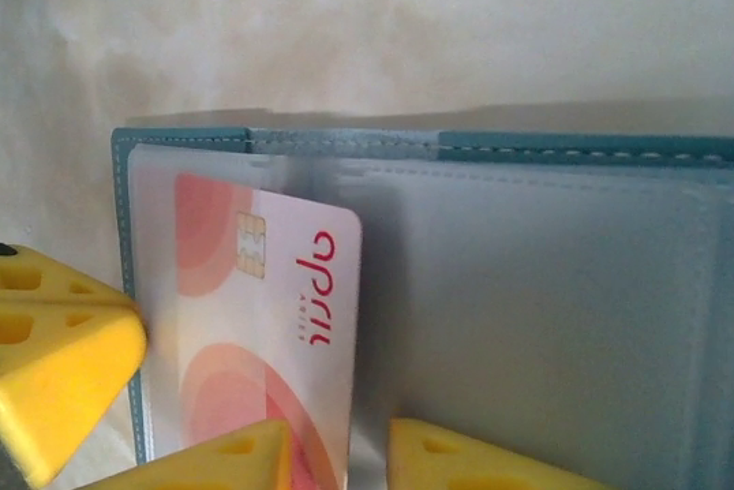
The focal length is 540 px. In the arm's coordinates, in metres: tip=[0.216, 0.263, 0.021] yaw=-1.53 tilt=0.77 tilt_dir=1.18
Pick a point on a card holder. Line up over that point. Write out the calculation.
Card holder: pixel (570, 314)
Spot straight below the gripper: (342, 444)
Error right in the picture ~ 0.033 m
Error up in the picture ~ 0.028 m
Picture right, in the arm's axes = (cos(yaw), sin(yaw)) = (cos(-1.53), sin(-1.53)) = (0.041, -0.999)
Picture up, in the arm's axes = (-sin(yaw), cos(yaw)) = (0.999, 0.041)
Move = error right * picture right + error up * picture up = 0.033 * (0.041, -0.999) + 0.028 * (0.999, 0.041) = (0.029, -0.032) m
Goal = tip + move = (0.216, 0.263) + (0.029, -0.032) = (0.245, 0.231) m
Length of the move = sqrt(0.029**2 + (-0.032)**2) = 0.043 m
Lined up before the move (within 0.02 m)? 0.043 >= 0.02, so no
